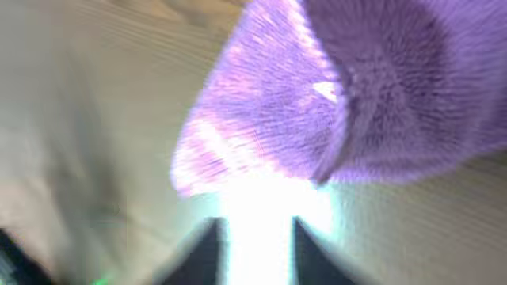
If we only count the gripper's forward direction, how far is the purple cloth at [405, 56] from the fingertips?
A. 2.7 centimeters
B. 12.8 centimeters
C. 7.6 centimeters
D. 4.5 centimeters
D
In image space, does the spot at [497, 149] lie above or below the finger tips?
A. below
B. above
B
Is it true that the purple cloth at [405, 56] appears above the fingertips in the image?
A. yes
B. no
A
